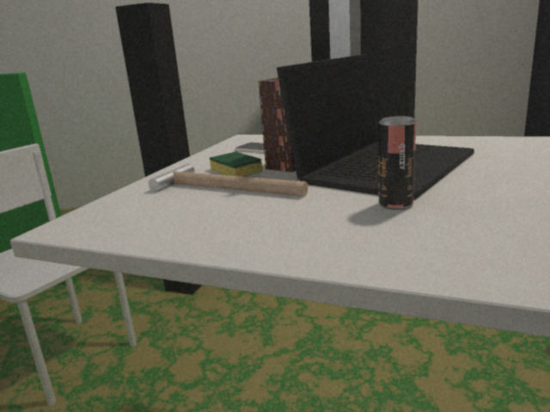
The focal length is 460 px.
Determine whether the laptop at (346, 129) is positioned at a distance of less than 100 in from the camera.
yes

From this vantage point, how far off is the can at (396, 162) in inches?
26.2 in

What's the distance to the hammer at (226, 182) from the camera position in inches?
33.1 in

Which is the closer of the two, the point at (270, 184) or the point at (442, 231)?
the point at (442, 231)

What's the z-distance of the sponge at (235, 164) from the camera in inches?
36.0 in

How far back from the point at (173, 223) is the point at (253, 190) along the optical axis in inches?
4.4 in

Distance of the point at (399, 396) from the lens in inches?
62.1 in

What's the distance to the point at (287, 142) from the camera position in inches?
36.0 in

